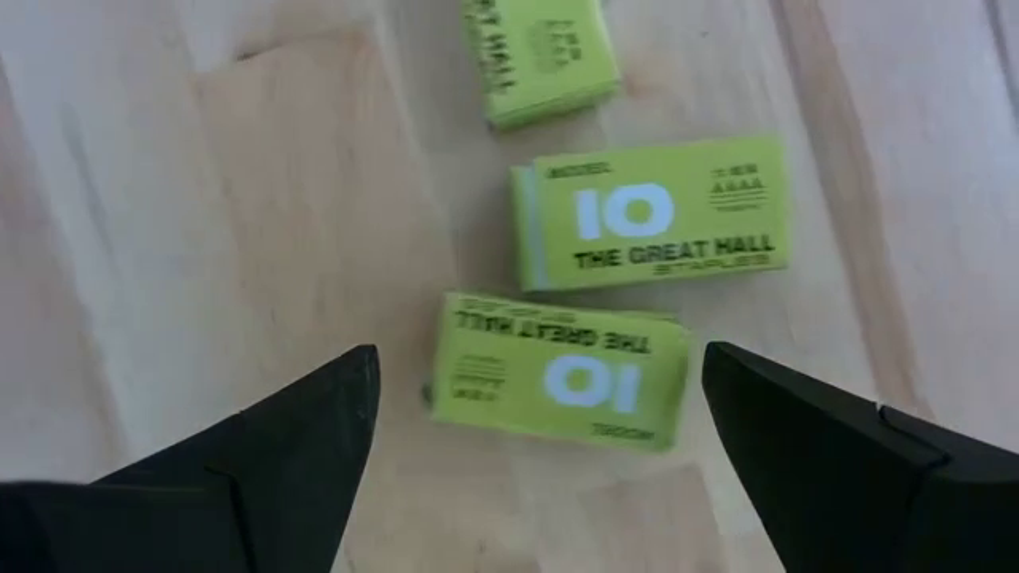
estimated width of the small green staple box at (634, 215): 3 centimetres
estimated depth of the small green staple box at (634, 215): 11 centimetres
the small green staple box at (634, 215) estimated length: 5 centimetres
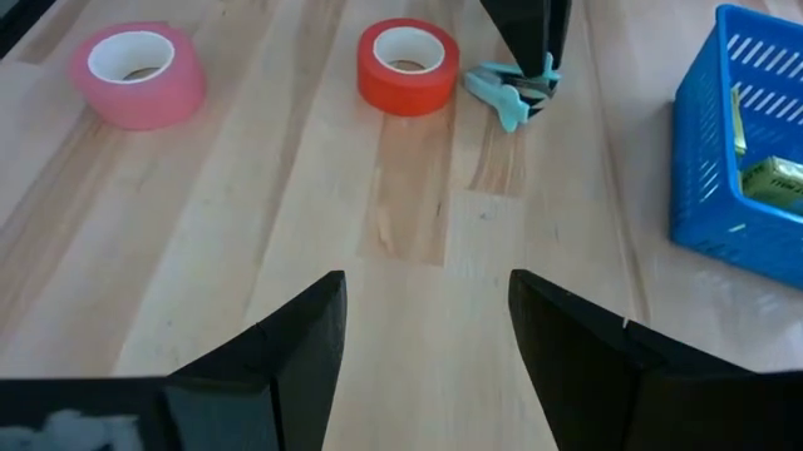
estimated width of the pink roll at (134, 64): 6 centimetres
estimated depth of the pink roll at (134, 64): 24 centimetres
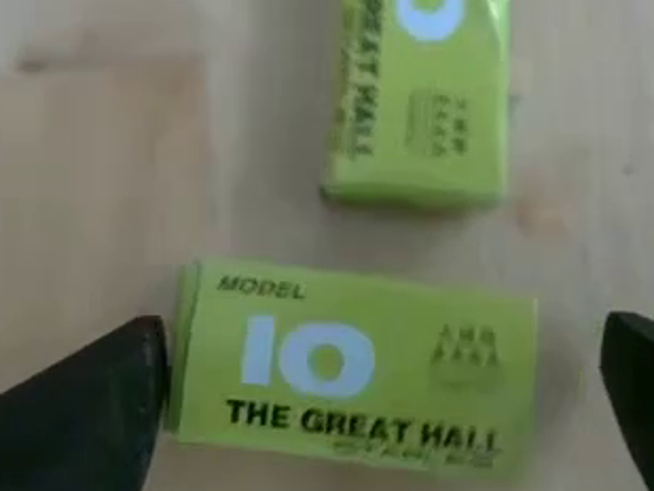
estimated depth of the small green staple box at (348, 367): 10 centimetres
